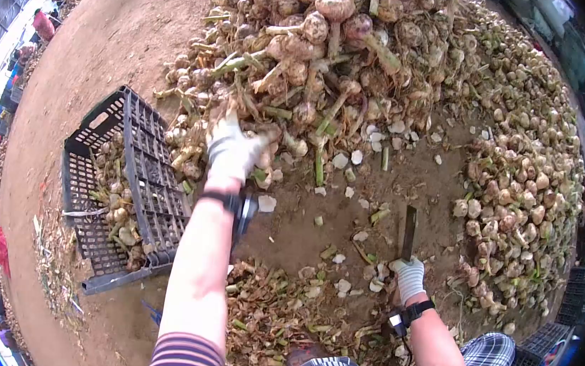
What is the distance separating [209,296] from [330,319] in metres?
0.358

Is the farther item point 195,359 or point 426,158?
point 426,158

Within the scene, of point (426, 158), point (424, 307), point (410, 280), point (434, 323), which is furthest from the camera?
point (426, 158)

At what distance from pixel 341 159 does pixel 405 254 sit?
278 mm

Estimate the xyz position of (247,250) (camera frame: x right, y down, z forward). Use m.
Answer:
(-0.106, 0.163, 0.505)

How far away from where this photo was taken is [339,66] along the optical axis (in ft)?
1.373

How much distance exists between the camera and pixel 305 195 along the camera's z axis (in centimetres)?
52.0

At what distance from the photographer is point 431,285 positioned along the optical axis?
45.8cm

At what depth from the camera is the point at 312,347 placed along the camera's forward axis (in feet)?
1.431

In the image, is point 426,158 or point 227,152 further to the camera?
point 426,158

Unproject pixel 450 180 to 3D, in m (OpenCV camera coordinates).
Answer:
(0.446, -0.007, 0.503)

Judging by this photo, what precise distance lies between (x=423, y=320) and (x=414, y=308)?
41 millimetres

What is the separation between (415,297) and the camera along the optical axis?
363 mm

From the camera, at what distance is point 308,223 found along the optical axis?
510 mm

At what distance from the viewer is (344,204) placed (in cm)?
51.2

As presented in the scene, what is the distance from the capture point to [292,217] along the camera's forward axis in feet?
1.698

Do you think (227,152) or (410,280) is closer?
(227,152)

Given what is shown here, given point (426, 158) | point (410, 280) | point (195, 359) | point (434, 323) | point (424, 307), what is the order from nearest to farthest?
point (195, 359) → point (434, 323) → point (424, 307) → point (410, 280) → point (426, 158)

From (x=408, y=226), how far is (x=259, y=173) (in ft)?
1.197

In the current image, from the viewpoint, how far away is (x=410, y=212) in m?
0.448

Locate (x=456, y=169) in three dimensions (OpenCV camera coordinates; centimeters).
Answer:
(47.8, -3.7, 50.8)

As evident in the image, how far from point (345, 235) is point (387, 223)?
111 millimetres

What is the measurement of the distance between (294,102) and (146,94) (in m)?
0.582
